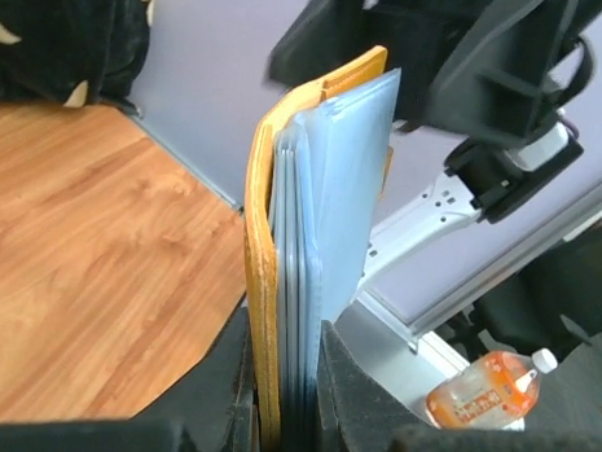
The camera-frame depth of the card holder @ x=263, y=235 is 10.1 cm.
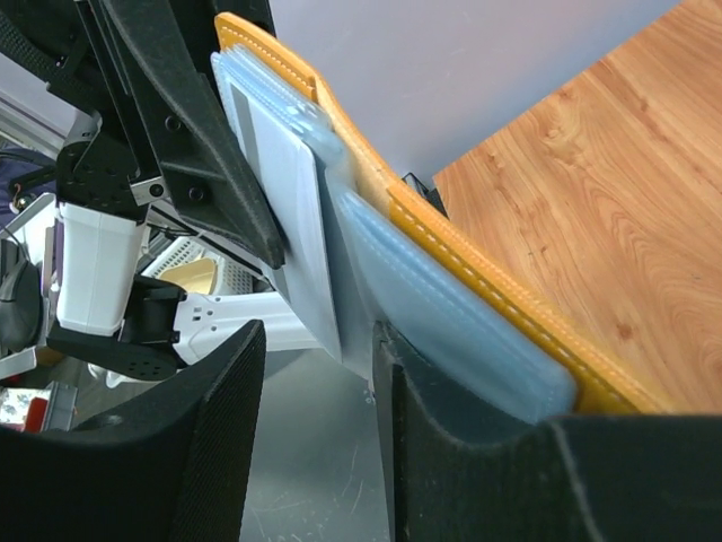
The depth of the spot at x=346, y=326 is 15.0 cm.
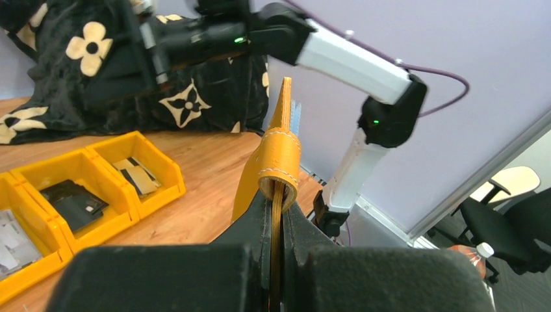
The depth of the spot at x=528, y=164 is 257.6 cm.
